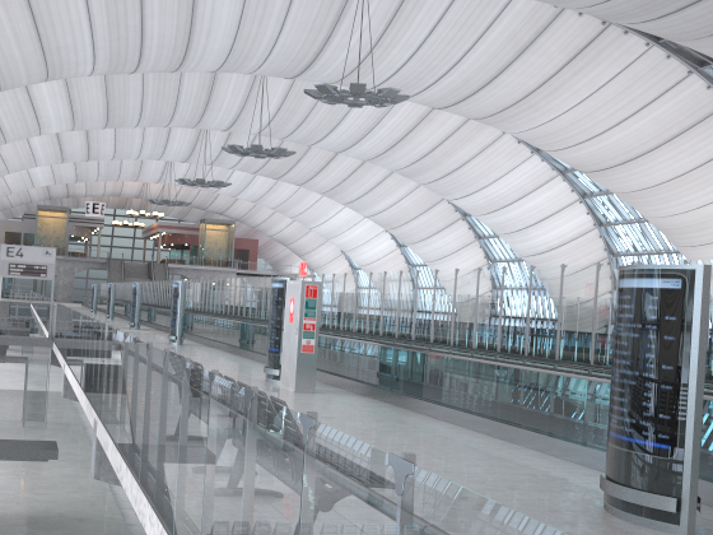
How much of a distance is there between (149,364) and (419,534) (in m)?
5.79

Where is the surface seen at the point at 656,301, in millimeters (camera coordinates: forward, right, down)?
(8199, 2138, 244)

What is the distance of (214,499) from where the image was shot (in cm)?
531

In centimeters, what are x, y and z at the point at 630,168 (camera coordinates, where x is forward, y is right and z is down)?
(5417, 1289, -463)

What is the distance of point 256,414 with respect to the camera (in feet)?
14.9

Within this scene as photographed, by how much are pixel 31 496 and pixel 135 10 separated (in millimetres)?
19732

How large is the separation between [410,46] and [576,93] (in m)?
7.85

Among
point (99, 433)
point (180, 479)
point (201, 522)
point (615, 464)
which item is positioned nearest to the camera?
point (201, 522)

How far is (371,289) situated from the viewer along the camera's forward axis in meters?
23.9

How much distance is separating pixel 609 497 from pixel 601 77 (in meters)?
42.7

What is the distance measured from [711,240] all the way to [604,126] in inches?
341

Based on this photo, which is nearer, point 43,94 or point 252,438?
point 252,438

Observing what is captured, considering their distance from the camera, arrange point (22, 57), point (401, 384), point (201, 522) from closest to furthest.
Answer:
point (201, 522) → point (401, 384) → point (22, 57)

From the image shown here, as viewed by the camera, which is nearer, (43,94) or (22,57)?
(22,57)

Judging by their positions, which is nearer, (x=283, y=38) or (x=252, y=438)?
(x=252, y=438)

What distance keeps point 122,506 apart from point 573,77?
27319 mm

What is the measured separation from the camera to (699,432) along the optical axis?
25.9 ft

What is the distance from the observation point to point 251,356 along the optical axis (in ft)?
89.9

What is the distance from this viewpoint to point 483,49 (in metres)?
48.1

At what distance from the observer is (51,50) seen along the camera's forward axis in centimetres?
4517

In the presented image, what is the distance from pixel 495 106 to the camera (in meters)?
52.7

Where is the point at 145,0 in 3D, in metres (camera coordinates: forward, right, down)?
(43.47, -8.14, -10.29)

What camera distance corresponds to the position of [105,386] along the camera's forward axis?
1211cm
